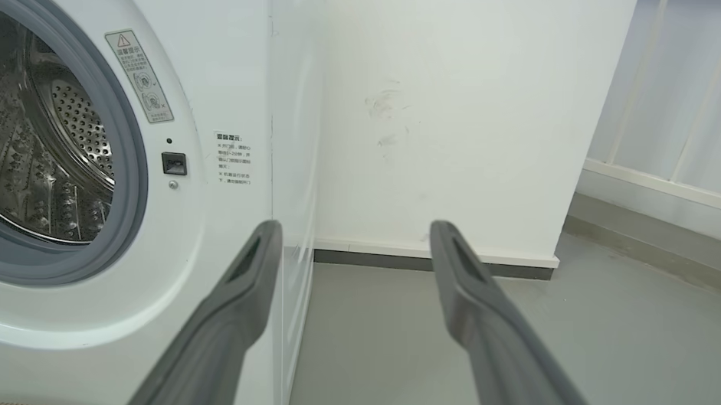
**Question:** I'm wondering how far point 155,269 is from point 647,176. Measure in cm. Answer in JSON.
**Answer:** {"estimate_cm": 167.0}

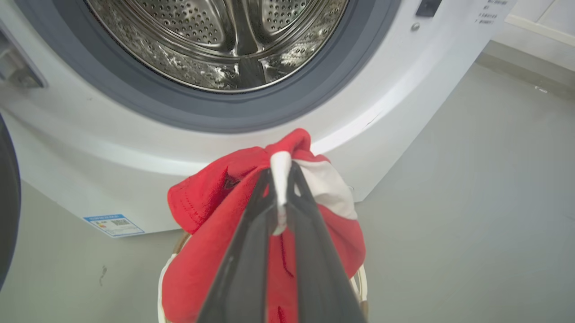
**Question:** I'm wondering how far point 483,119 is from point 482,163. Measure in cm. Answer in JSON.
**Answer:** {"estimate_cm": 29.5}

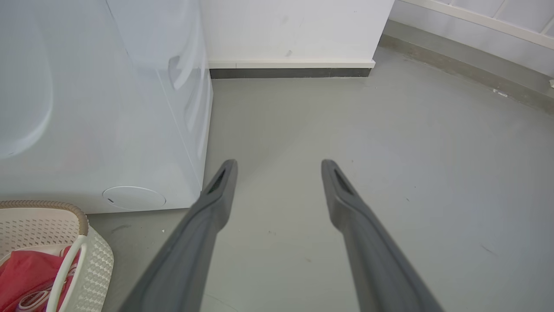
**Question:** I'm wondering how far point 377,131 is from point 226,98. Measure in cm. Answer in JSON.
**Answer:** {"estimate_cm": 57.1}

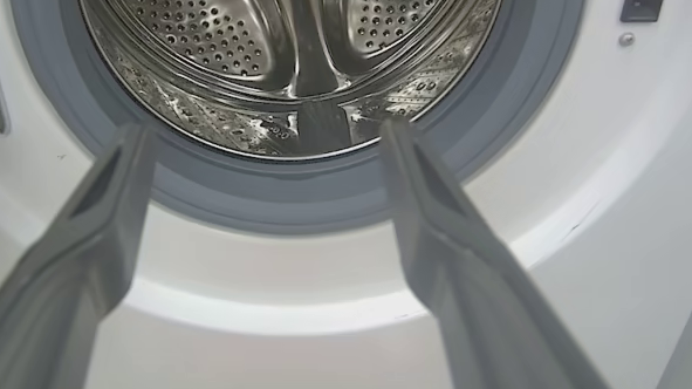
**Question:** I'm wondering how far point 615,147 is from point 169,287. Measure in cm. Answer in JSON.
**Answer:** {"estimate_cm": 33.7}

